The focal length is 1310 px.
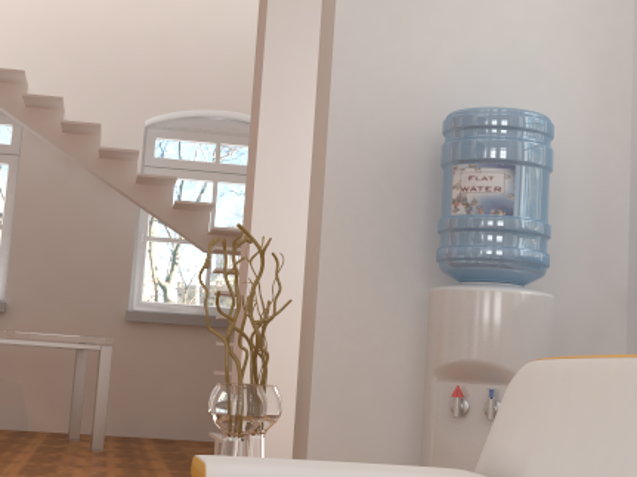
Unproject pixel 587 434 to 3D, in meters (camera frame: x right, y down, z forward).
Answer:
(0.45, 0.33, 2.22)

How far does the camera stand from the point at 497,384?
13.7 ft

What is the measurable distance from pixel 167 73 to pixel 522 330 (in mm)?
7282

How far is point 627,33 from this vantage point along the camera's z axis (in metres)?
4.82

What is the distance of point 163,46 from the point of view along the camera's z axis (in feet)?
36.1

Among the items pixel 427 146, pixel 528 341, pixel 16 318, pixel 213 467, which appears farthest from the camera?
pixel 16 318

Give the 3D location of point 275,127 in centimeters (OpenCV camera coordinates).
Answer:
(-23, -60, 707)

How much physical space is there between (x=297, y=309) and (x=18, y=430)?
4.37 m

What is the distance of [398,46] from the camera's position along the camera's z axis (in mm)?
4671

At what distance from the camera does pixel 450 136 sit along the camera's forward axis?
4371 millimetres

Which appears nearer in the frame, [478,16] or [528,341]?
[528,341]

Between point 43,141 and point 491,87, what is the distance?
6729 mm

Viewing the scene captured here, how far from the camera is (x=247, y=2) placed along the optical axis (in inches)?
439

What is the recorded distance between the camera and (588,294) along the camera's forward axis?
470 cm

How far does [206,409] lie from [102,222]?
69.0 inches

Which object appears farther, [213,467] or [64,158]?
[64,158]

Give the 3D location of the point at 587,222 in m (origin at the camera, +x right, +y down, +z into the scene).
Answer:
(0.97, -0.06, 4.72)

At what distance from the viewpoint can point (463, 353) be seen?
418 cm

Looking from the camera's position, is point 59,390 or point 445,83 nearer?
point 445,83

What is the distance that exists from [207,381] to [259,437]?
20.1 ft

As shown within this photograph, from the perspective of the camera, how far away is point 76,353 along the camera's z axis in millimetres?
9778

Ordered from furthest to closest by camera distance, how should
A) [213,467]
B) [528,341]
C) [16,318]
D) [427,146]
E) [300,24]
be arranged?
[16,318] → [300,24] → [427,146] → [528,341] → [213,467]

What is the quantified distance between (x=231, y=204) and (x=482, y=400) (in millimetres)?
9056
